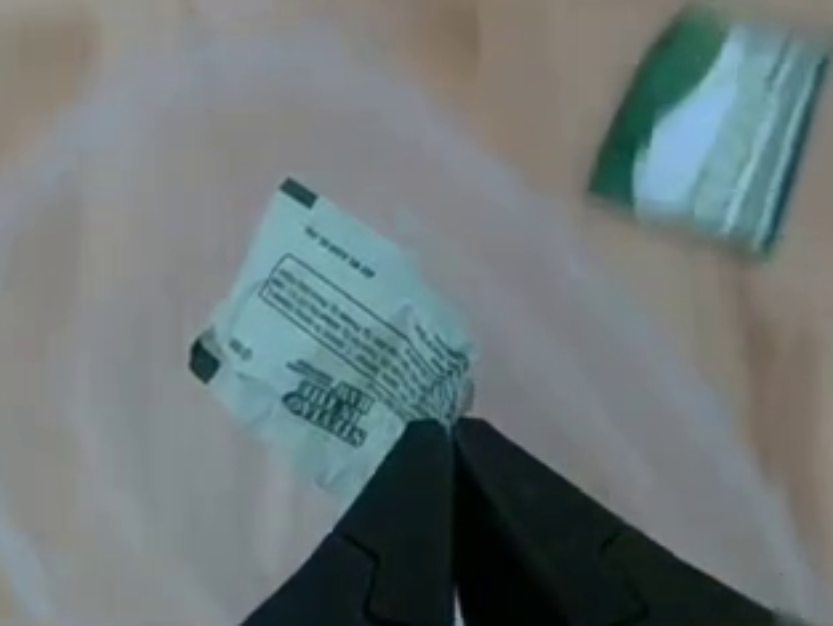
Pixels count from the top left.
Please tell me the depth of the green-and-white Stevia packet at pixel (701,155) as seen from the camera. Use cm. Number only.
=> 17.9
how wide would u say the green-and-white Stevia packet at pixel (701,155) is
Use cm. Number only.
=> 3.7
